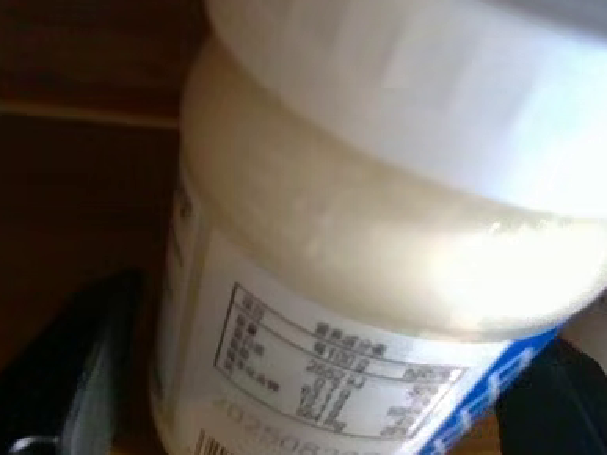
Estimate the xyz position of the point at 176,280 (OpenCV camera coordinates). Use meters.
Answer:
(-0.016, 0.007, 0.079)

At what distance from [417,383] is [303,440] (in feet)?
0.06

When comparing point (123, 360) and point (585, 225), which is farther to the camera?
point (123, 360)

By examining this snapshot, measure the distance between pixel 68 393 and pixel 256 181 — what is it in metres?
0.04

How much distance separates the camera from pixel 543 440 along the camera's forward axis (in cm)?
8.5

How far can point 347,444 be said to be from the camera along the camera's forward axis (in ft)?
0.26

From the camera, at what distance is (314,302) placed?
0.06 meters

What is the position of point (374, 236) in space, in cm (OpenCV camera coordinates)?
(0.7, 0.1, 6.1)

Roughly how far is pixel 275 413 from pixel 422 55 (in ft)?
0.16

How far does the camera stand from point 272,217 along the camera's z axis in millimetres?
64

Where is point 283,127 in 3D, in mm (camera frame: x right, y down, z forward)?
(-2, -10, 61)

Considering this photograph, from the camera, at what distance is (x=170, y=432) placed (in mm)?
94

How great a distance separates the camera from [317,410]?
75 mm

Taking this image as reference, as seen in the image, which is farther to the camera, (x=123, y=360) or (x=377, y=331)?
(x=123, y=360)

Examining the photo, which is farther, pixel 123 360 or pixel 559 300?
pixel 123 360

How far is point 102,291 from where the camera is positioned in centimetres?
9.1

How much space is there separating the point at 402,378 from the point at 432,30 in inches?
1.51

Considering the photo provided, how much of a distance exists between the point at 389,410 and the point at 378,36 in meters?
0.04

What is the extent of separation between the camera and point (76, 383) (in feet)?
0.24

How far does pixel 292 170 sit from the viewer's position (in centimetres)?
6.2

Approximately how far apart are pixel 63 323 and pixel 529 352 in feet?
0.20
